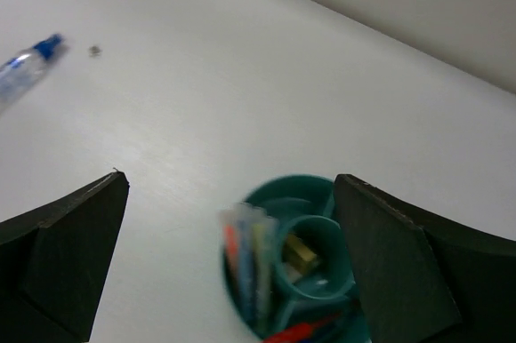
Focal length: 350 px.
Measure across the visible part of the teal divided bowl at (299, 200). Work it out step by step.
True size ≈ 12.2 cm
Opposite edges: (303, 175), (309, 321)
Size in pixels = sqrt((309 - 303)^2 + (321 - 175)^2) = 146 px
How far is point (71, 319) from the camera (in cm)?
10.0
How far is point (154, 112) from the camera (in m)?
0.445
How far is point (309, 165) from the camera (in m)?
0.423
